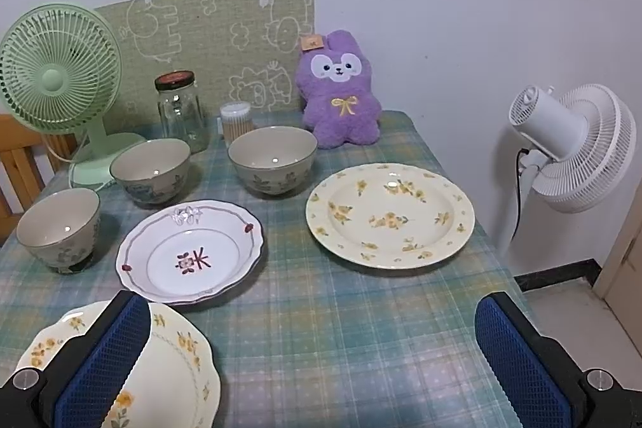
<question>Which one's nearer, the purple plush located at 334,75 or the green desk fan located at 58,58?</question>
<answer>Measured from the camera, the closer of the purple plush located at 334,75 and the green desk fan located at 58,58 is the green desk fan.</answer>
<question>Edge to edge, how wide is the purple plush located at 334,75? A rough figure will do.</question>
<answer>The width across the purple plush located at 334,75 works out to 12 cm.</answer>
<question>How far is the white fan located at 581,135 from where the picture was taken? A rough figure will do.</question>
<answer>The white fan located at 581,135 is at a depth of 64 cm.</answer>
